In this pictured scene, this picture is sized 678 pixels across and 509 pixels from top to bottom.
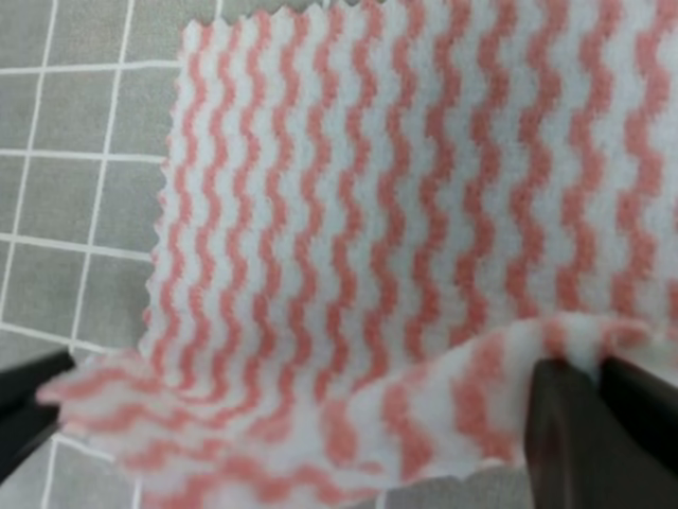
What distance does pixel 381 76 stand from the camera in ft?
0.70

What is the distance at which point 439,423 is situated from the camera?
134 millimetres

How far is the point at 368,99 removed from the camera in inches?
8.48

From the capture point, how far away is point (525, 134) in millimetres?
190

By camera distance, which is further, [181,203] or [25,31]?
[25,31]

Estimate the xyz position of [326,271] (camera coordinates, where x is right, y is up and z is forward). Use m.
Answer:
(0.000, 0.000, 0.215)

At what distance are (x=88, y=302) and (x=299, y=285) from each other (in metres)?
0.10

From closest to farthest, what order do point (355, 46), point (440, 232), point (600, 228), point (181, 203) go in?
point (600, 228), point (440, 232), point (355, 46), point (181, 203)

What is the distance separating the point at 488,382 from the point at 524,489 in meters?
0.07

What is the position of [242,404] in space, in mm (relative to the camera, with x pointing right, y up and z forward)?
(-30, -45, 223)

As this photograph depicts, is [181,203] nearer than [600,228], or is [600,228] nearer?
[600,228]

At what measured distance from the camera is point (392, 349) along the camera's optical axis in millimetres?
202

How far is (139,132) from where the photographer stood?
26.4 centimetres

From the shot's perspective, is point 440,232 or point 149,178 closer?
point 440,232

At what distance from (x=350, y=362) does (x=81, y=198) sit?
144 mm

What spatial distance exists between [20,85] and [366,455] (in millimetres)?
252

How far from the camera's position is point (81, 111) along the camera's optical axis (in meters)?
0.28

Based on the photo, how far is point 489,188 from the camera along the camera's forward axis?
0.19 meters

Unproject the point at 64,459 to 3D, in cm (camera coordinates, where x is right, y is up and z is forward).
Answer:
(-10.7, -7.5, 26.3)

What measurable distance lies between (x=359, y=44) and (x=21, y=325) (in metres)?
0.19

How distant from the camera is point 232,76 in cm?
24.2

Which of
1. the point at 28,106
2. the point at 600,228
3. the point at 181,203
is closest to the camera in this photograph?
the point at 600,228
